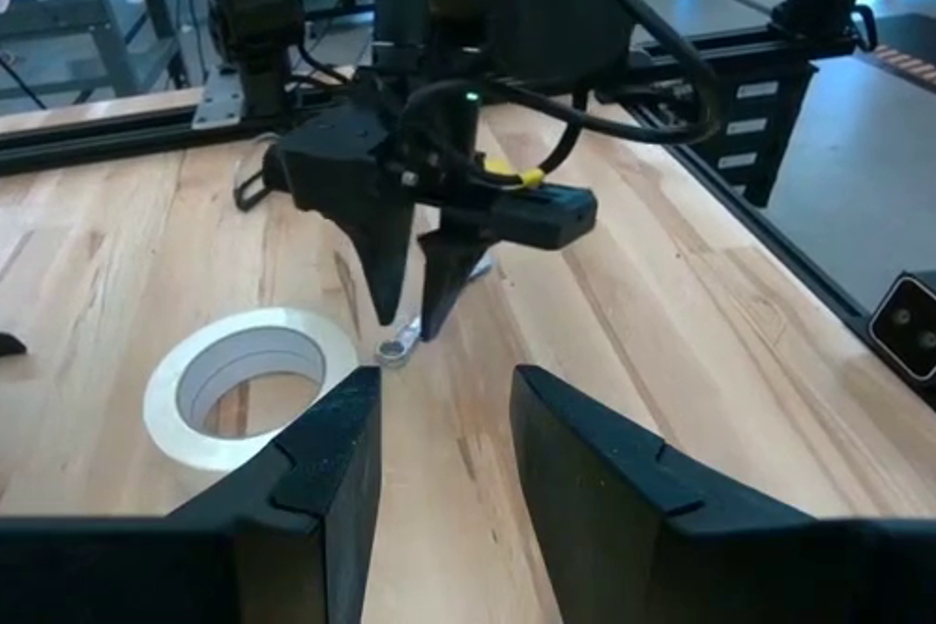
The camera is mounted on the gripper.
How far ahead of your fingertips is the white tape roll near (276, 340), counting only the way the gripper faces?
=> 23.4 centimeters
Tell me whether the white tape roll is left or right of the end effector.
=> left
